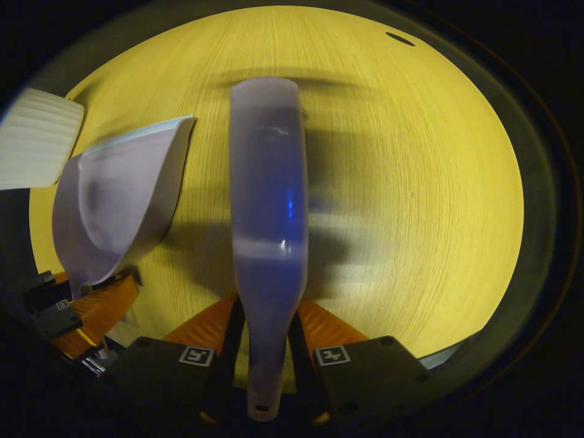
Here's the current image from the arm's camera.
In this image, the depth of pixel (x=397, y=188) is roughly 6 in.
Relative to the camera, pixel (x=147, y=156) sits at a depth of 6 in.
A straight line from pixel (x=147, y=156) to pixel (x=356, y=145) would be 8 in long.
